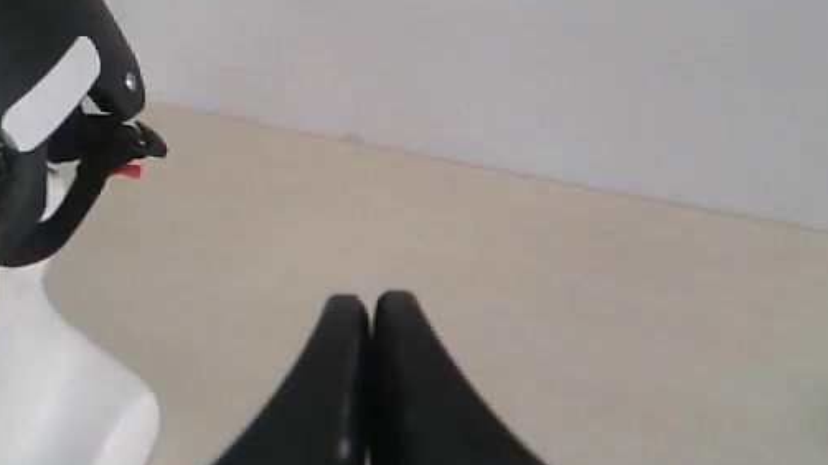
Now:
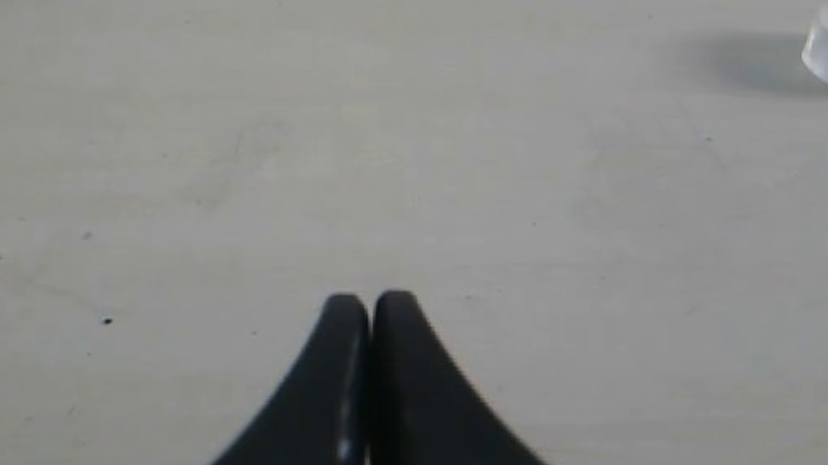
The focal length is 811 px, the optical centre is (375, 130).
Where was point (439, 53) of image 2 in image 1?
[613, 352]
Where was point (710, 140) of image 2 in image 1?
out of view
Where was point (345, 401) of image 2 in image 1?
on the gripper
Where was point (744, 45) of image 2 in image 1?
out of view
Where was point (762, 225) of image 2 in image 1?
out of view
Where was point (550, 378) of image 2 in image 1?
out of view
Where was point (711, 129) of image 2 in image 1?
out of view
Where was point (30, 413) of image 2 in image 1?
out of view
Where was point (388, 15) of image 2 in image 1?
[577, 296]
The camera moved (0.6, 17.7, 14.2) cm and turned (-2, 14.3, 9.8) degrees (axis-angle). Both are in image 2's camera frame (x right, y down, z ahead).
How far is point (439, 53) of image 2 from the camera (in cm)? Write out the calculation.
In image 1: (613, 352)
Lens distortion: small
Without the rotation = (613, 352) rotated by (2, -14.3, -9.8) degrees = (434, 288)
Parallax in y = 288 - 53 = 235 px
Pixels from centre = 288 - 130 = 158 px
Depth = (focal length * move down - pixels from centre * move ahead) / parallax = (811 * 17.7 - 158 * 14.2) / 235 = (14354.7 - 2243.6) / 235 = 12111.1 / 235 = 51.5 cm
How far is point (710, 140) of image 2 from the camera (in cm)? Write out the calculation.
In image 1: out of view, so can't triangulate
Depth by eye: about 44.2 cm
